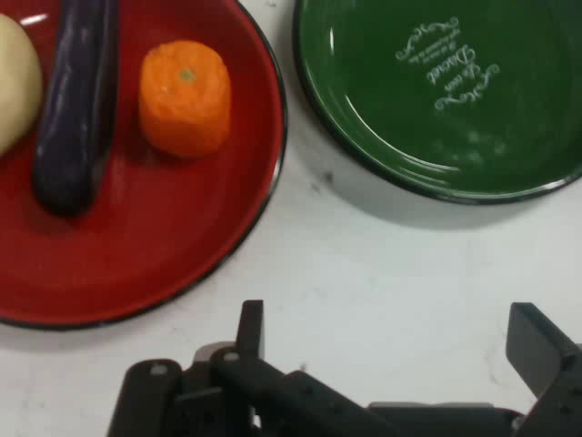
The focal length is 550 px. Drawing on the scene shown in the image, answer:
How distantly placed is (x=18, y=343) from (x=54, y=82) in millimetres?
151

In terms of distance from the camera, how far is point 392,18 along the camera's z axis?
38.4cm

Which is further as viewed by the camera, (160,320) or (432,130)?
(432,130)

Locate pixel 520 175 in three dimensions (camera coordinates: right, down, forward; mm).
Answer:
(145, -27, 352)

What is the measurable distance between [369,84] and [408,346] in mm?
173

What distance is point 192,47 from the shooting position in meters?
0.317

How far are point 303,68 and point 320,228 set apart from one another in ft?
0.335

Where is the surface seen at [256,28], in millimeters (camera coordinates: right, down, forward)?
(-21, -116, 338)

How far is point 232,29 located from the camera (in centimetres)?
34.7

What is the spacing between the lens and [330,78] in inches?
14.38

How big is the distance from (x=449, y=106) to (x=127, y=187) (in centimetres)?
21.6

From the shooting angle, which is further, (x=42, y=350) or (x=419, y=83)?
(x=419, y=83)

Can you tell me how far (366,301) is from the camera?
1.096 ft

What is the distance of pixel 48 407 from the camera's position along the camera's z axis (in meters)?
0.312

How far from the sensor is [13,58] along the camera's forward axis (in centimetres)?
31.8

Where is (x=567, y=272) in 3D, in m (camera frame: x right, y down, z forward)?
(0.171, 0.034, 0.345)

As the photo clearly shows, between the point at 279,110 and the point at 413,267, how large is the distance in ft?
0.414

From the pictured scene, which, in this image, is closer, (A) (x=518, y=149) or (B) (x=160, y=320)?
(B) (x=160, y=320)

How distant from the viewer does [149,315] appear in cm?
32.7

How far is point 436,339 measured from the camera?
1.084ft

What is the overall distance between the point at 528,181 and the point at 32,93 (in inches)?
12.12
